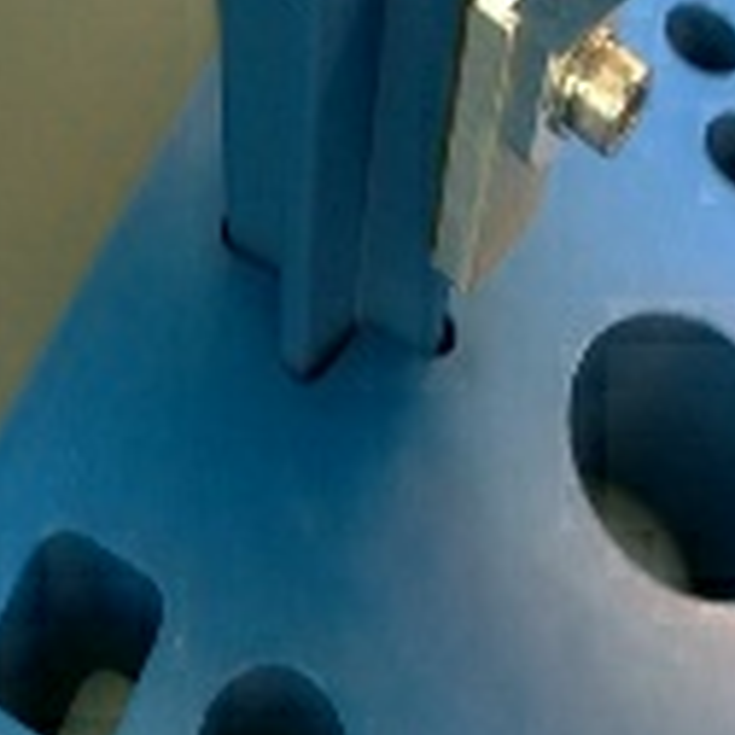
pixel (621, 347) camera depth: 176 mm.
pixel (656, 265) z-depth: 177 mm.
pixel (428, 294) range from camera: 145 mm.
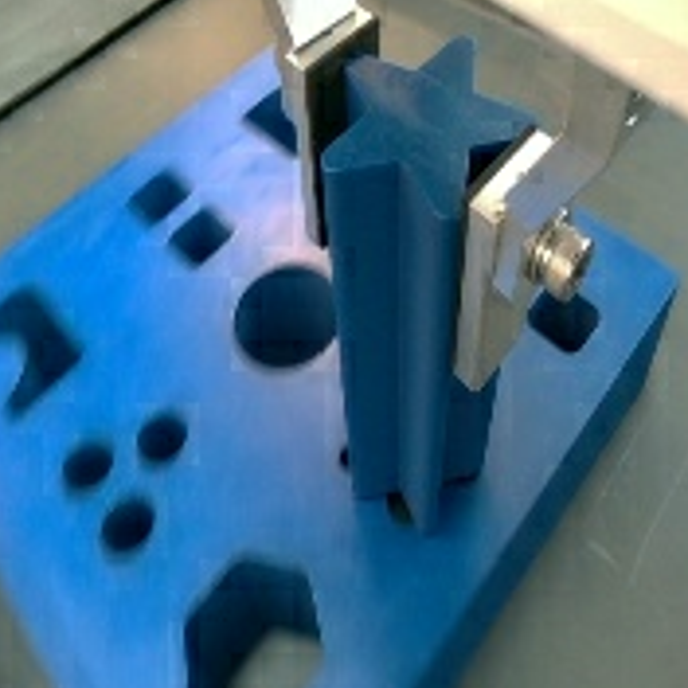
pixel (639, 267) camera depth: 232 mm.
pixel (299, 396) z-depth: 219 mm.
pixel (627, 428) range from camera: 254 mm.
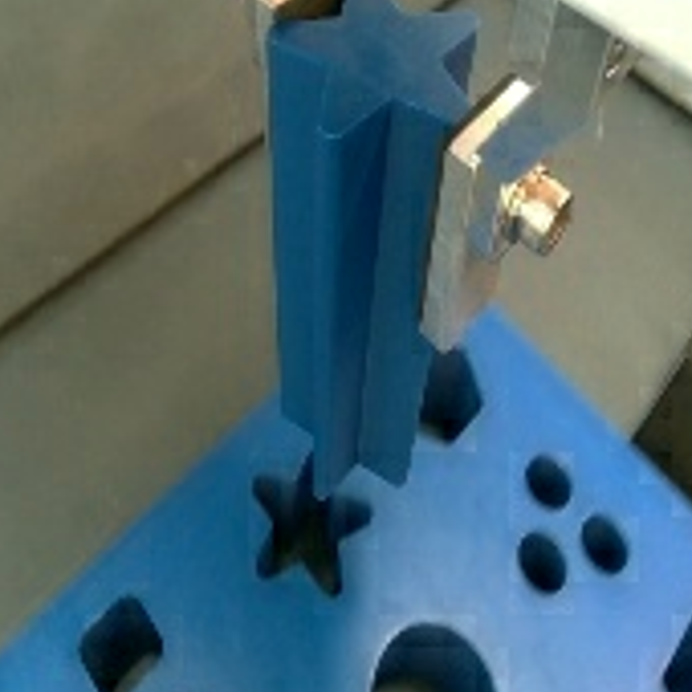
pixel (38, 18) camera depth: 314 mm.
pixel (559, 657) z-depth: 219 mm.
pixel (677, 653) range from camera: 242 mm.
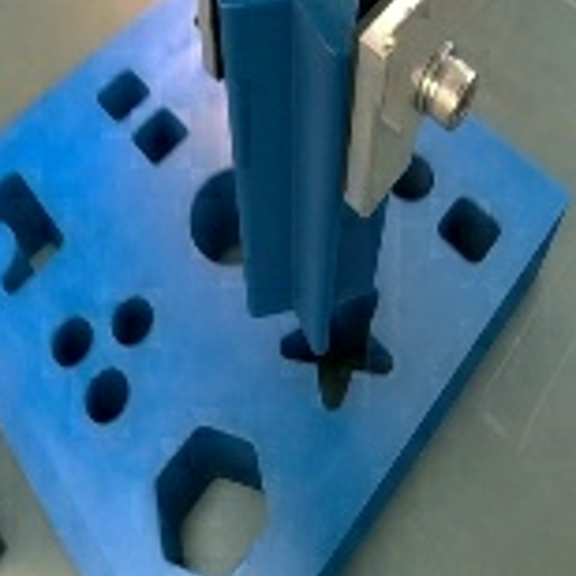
pixel (233, 271) camera depth: 255 mm.
pixel (387, 110) z-depth: 105 mm.
pixel (57, 323) range from camera: 249 mm.
